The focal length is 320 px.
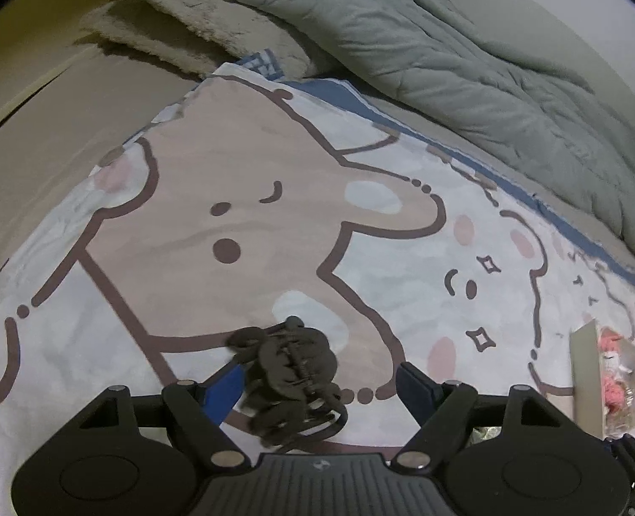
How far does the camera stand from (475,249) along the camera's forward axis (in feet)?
1.079

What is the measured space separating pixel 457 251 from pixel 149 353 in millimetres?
309

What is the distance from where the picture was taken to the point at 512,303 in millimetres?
299

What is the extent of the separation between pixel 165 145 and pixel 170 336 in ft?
0.663

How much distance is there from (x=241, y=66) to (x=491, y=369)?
0.476 metres

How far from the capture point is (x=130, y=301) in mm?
208

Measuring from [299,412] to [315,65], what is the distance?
565mm

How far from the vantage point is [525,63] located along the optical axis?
0.625 metres

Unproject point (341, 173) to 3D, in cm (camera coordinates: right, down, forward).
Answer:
(2.7, -9.7, 35.0)

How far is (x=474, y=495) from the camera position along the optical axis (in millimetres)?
41

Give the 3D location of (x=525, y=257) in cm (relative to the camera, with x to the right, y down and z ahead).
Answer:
(27.0, -0.8, 34.7)

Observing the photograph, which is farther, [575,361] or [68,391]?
[575,361]

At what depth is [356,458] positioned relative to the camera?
57mm

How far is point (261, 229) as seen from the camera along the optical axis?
28.2 cm

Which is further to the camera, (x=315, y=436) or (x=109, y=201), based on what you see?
(x=109, y=201)

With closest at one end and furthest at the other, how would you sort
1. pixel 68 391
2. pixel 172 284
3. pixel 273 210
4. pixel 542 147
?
pixel 68 391, pixel 172 284, pixel 273 210, pixel 542 147

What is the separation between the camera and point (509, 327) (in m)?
0.280

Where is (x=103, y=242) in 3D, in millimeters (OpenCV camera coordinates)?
(-183, -19, 226)

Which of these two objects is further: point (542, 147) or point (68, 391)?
point (542, 147)

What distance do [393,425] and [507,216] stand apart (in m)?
0.331

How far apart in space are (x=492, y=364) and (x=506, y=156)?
0.466 m

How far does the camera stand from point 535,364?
0.262 meters

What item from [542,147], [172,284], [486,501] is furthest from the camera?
[542,147]
